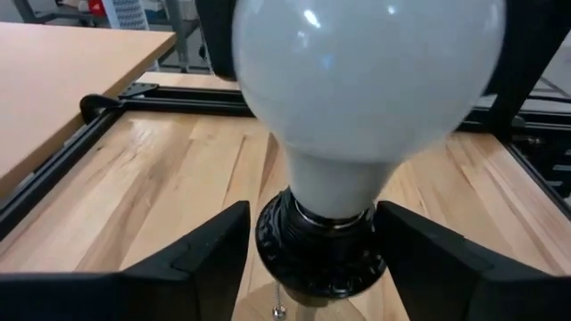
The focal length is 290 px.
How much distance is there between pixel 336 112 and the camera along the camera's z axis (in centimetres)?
5.3

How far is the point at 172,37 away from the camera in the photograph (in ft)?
2.966

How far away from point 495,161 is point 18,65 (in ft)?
3.443

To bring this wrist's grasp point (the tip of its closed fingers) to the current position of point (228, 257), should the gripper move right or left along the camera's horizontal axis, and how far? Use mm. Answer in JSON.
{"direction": "left", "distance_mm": 26}

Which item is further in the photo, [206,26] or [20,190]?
[20,190]

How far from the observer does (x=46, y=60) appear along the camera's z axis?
0.723 m

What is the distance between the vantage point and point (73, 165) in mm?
444

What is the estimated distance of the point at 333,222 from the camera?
87 mm

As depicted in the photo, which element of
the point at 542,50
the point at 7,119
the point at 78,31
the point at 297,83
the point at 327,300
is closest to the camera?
the point at 297,83

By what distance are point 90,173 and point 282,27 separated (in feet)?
1.593

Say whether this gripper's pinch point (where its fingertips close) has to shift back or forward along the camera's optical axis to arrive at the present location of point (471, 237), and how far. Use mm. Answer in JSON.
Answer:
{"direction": "forward", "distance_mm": 255}

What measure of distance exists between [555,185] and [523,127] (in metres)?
0.175

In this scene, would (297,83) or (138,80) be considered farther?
(138,80)

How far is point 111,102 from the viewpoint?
53.2 centimetres

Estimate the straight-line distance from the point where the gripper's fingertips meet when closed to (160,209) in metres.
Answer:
0.333

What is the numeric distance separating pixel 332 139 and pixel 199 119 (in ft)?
1.755

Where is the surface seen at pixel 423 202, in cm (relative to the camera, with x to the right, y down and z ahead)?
(19.2, 5.7, 40.9)

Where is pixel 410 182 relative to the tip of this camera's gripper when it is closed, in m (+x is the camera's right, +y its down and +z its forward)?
(0.178, 0.011, 0.331)

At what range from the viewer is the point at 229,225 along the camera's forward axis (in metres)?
0.082

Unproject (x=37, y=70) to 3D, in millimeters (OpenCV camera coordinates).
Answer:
(-590, -216, 672)

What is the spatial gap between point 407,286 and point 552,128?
0.646m

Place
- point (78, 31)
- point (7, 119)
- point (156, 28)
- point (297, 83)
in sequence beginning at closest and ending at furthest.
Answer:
1. point (297, 83)
2. point (7, 119)
3. point (78, 31)
4. point (156, 28)

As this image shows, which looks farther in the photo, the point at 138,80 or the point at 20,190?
the point at 138,80

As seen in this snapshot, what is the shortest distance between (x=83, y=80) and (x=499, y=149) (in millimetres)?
864

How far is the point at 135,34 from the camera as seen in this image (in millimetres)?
896

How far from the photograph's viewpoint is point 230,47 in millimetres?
63

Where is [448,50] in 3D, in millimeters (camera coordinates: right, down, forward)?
(27, -19, 48)
